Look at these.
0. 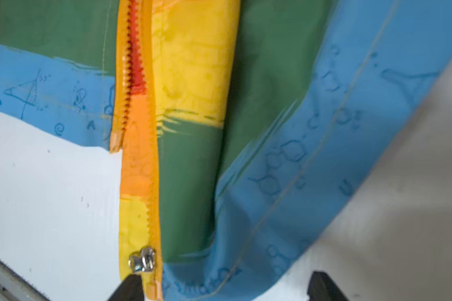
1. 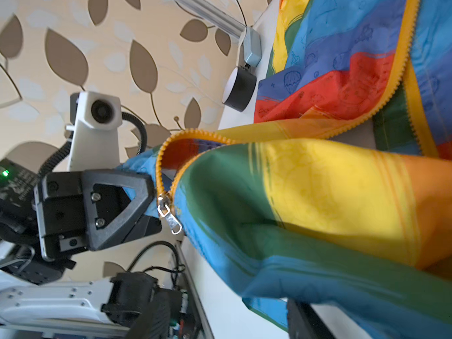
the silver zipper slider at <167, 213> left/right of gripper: Left.
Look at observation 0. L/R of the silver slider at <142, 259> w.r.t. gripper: Left.
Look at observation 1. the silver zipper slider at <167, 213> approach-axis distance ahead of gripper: 6 cm.
